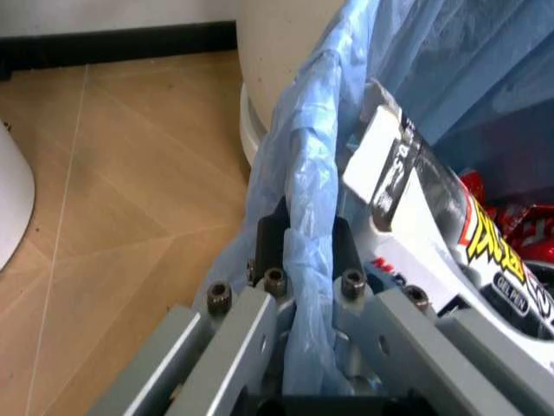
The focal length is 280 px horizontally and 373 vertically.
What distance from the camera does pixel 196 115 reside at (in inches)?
26.01

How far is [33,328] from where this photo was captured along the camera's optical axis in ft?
1.39

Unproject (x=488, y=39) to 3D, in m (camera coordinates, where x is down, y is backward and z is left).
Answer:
(-0.072, -0.156, -0.122)

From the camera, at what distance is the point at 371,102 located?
12.3cm

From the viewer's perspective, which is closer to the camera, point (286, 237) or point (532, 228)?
point (286, 237)

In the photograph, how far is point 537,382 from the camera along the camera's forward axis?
0.06 meters

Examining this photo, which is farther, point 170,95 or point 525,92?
point 170,95

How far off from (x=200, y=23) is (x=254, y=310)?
0.78 meters

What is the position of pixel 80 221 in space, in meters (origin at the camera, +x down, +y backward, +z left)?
(0.015, -0.512, 0.354)

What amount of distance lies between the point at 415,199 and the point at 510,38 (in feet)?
0.34

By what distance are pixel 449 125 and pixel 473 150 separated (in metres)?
0.03

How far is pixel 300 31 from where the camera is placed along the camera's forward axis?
1.018 feet

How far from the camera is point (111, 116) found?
63.9 centimetres

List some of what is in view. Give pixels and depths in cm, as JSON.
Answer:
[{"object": "blue bag", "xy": [306, 172], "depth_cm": 9.4}]

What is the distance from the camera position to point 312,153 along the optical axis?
0.10 meters

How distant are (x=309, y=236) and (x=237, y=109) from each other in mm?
626

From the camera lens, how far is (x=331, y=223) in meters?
0.10

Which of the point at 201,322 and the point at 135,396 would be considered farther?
the point at 201,322
